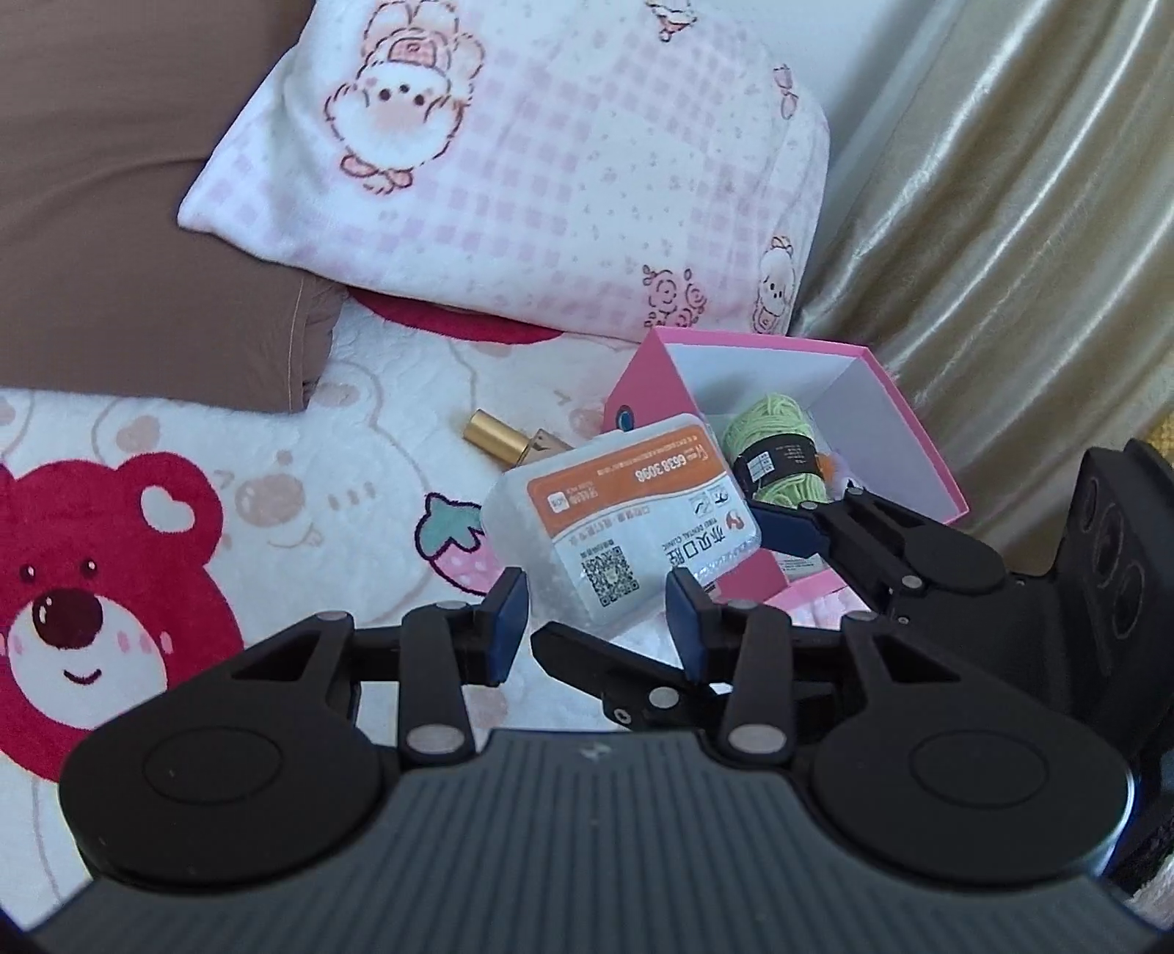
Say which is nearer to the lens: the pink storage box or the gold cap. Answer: That would be the gold cap.
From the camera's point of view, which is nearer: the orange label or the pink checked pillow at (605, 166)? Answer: Should be the orange label.
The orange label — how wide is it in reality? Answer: My estimate is 18 millimetres.
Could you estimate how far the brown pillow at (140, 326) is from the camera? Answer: Maybe 267 millimetres.
